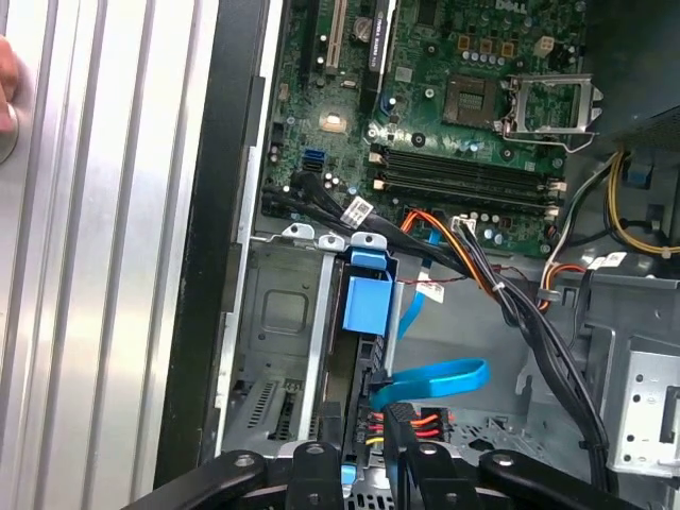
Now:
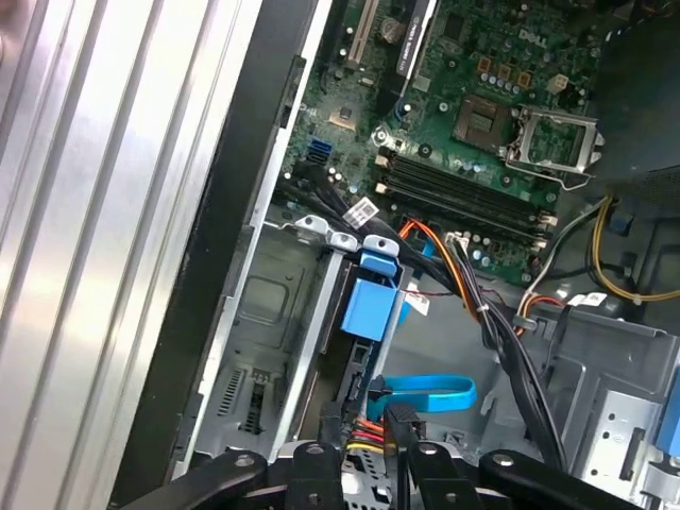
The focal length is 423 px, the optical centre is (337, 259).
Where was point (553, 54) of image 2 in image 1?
[534, 18]
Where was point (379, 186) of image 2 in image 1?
[377, 183]
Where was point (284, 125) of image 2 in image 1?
[255, 144]
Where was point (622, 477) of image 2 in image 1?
[662, 440]
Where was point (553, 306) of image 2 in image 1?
[577, 273]
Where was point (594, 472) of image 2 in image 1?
[630, 438]
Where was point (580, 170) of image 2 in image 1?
[582, 129]
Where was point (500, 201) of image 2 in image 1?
[504, 176]
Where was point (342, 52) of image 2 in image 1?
[320, 60]
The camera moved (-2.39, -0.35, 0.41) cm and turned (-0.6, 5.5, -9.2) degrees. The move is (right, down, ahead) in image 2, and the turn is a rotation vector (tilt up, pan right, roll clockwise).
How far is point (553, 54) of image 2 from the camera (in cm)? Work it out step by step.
Same point in image 1: (534, 18)
Lens distortion: small
Without the rotation = (534, 18) rotated by (0.6, -5.5, 9.2) degrees = (522, 53)
Shift in x = 522 - 553 = -31 px
Pixels from centre = 522 - 337 = 185 px
Depth = (focal length * move right - pixels from centre * move ahead) / shift = (423 * (-2.39) - 185 * 0.41) / (-31) = (-1010.97 - 75.85) / (-31) = -1086.82 / (-31) = 35.1 cm
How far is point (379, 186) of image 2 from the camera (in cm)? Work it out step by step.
Same point in image 1: (377, 183)
Lens distortion: small
Without the rotation = (377, 183) rotated by (0.6, -5.5, 9.2) degrees = (348, 183)
Shift in x = 348 - 379 = -31 px
Pixels from centre = 348 - 337 = 11 px
Depth = (focal length * move right - pixels from centre * move ahead) / shift = (423 * (-2.39) - 11 * 0.41) / (-31) = (-1010.97 - 4.51) / (-31) = -1015.48 / (-31) = 32.8 cm
